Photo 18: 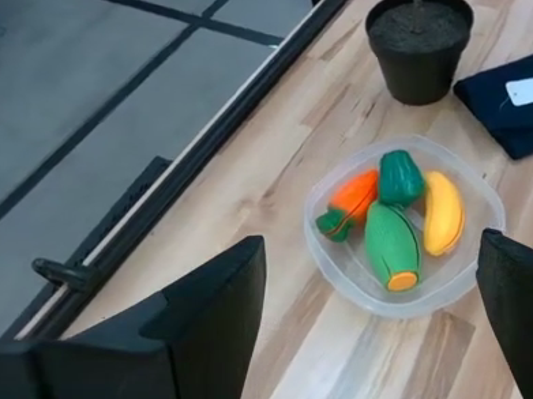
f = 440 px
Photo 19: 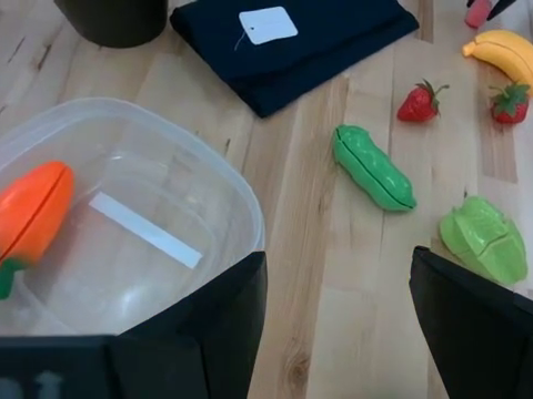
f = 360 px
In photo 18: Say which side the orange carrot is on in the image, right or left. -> right
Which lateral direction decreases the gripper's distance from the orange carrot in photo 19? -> left
